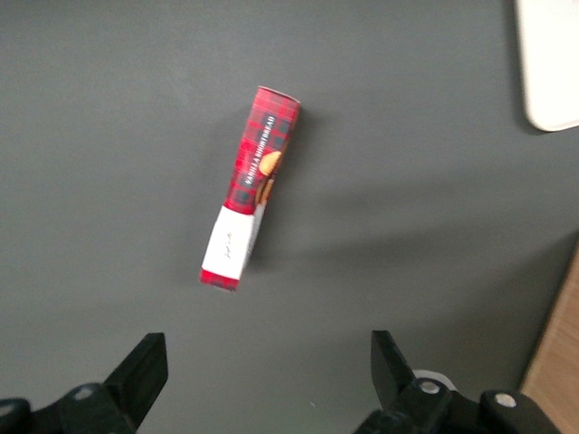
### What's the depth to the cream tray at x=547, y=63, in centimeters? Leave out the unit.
40.5

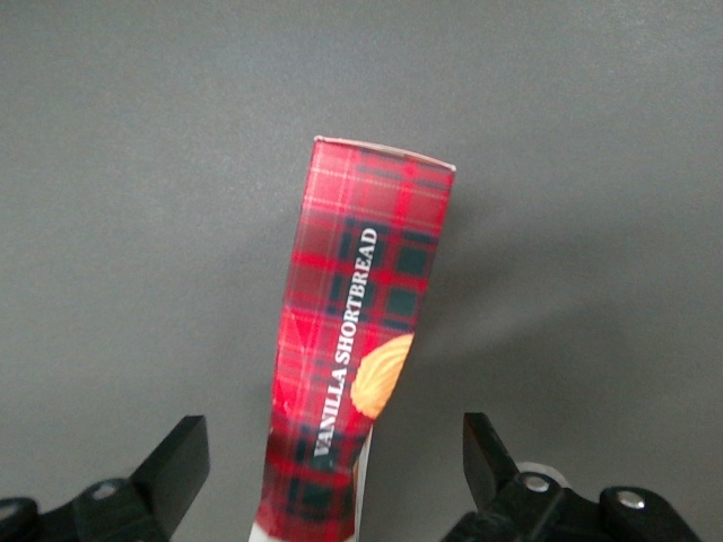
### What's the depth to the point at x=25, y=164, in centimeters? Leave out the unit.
22.4

